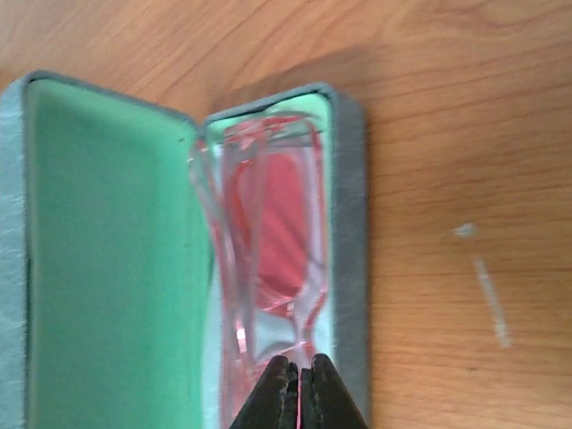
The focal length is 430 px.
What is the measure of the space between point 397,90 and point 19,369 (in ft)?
0.428

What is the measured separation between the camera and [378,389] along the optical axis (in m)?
0.129

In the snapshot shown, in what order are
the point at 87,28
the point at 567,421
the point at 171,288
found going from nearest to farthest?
1. the point at 567,421
2. the point at 171,288
3. the point at 87,28

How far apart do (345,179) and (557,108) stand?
0.054m

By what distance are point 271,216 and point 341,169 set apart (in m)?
0.033

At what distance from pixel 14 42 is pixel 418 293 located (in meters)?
0.408

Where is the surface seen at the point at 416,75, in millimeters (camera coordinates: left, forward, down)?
(-38, 124, -40)

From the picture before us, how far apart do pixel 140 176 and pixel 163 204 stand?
1.3 centimetres

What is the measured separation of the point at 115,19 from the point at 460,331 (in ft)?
0.806

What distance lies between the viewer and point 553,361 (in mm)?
98

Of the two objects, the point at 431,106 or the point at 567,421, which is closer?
the point at 567,421

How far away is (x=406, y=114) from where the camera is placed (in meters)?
0.126

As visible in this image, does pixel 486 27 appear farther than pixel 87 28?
No

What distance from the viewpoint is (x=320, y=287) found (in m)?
0.130

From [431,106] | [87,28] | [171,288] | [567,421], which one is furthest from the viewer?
[87,28]

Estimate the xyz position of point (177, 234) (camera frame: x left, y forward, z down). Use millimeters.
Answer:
(40, 158, 7)

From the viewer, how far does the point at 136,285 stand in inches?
5.63

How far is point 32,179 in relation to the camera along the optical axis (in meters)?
0.115

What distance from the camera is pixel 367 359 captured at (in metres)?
0.128

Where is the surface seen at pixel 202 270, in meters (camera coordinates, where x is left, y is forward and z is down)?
(0.031, 0.160, 0.021)

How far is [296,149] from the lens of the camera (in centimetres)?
13.6

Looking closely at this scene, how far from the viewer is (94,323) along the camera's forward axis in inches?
5.08
